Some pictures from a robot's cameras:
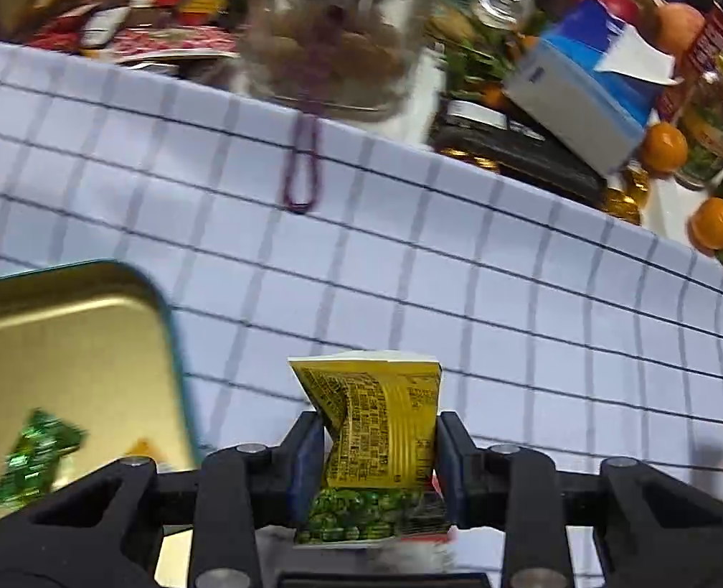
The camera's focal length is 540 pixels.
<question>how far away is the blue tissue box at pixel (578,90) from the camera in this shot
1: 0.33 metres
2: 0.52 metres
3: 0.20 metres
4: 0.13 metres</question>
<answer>1</answer>
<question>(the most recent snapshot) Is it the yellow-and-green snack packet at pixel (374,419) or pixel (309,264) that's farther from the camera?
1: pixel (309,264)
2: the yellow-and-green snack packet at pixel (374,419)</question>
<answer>1</answer>
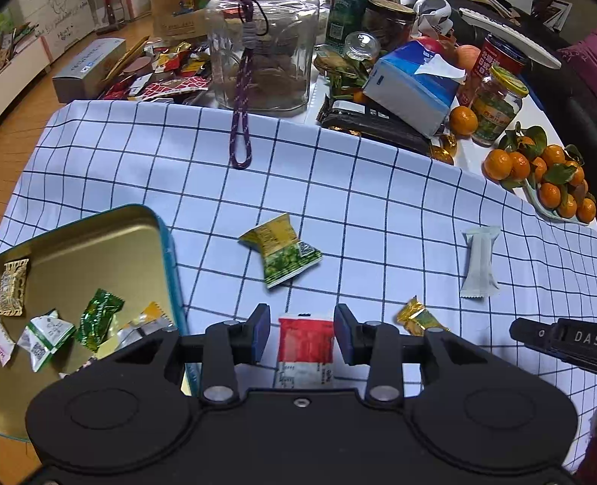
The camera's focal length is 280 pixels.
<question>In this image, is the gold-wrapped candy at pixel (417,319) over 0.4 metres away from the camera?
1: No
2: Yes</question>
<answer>1</answer>
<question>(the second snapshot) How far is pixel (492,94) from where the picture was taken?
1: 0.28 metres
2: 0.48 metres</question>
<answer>1</answer>
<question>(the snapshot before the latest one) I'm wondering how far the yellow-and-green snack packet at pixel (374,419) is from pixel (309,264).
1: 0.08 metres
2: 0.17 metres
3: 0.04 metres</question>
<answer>2</answer>
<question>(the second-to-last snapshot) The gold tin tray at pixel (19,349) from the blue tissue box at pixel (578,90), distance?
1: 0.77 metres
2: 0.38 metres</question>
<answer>2</answer>
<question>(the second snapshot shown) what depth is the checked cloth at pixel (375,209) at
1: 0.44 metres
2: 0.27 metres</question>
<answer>2</answer>
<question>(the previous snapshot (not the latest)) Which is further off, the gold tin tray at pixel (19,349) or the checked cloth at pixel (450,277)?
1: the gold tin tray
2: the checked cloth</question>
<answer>2</answer>
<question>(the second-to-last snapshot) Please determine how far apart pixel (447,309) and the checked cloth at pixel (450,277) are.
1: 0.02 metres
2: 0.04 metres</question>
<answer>1</answer>
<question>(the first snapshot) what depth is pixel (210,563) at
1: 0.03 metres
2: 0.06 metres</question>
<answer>2</answer>
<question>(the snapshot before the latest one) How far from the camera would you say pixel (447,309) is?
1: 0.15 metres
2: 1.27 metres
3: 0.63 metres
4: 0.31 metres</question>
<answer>4</answer>
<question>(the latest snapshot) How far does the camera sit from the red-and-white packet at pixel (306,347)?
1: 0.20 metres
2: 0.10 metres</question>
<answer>1</answer>
